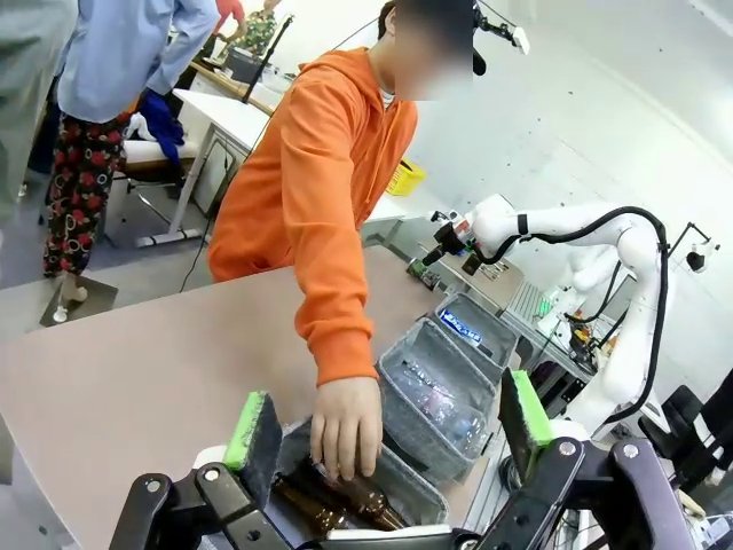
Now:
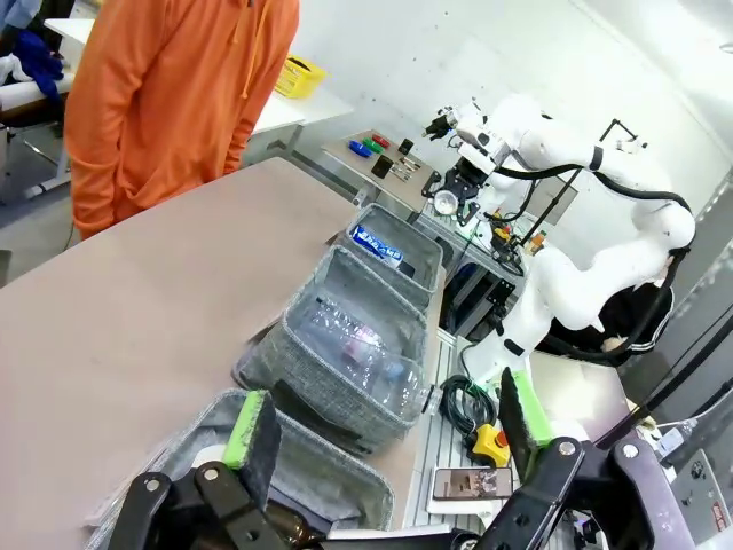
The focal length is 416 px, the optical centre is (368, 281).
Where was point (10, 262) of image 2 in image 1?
[116, 297]
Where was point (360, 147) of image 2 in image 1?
hidden
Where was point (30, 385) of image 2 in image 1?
[162, 375]
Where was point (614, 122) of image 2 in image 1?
[689, 225]
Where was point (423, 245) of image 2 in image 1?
[501, 332]
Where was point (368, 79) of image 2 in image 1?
[465, 181]
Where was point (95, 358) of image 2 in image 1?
[220, 368]
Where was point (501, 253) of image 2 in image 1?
[578, 353]
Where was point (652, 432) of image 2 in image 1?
[701, 523]
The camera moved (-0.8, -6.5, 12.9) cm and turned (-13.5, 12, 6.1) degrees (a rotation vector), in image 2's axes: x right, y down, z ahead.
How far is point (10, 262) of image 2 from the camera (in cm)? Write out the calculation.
Same point in image 1: (116, 297)
Lens distortion: too large to triangulate
Estimated depth ≈ 127.5 cm
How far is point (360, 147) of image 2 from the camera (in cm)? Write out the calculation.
Same point in image 1: hidden, so can't triangulate
Estimated depth ≈ 204.8 cm
